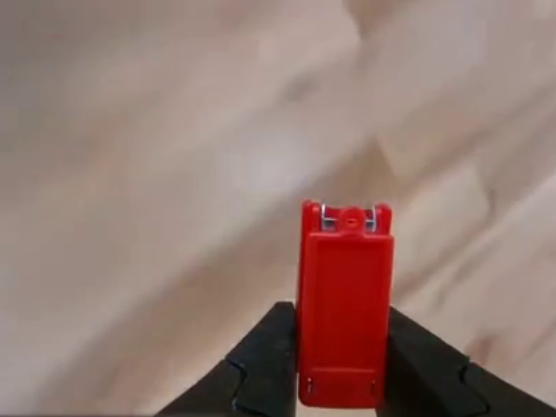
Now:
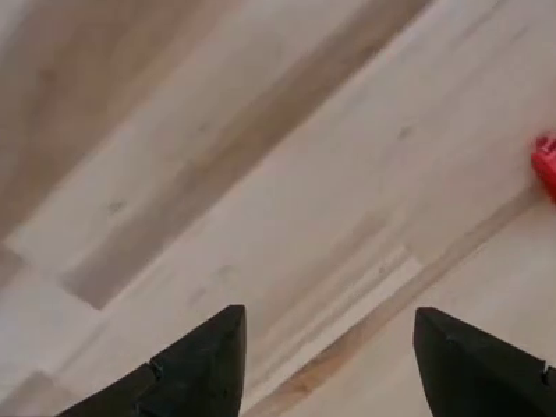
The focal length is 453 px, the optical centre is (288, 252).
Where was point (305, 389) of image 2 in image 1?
out of view
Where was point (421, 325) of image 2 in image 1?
on the gripper
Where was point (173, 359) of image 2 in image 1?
on the gripper
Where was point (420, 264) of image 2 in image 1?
out of view
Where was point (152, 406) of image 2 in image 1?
on the gripper
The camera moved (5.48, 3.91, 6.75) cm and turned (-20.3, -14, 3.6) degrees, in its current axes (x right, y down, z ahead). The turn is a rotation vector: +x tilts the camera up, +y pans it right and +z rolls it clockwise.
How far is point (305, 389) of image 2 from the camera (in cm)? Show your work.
Same point in image 1: out of view, so can't triangulate
Depth by eye: about 22.5 cm
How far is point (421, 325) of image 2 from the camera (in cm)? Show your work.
Same point in image 1: it moves with the camera, so can't triangulate
Depth by eye: about 9.8 cm
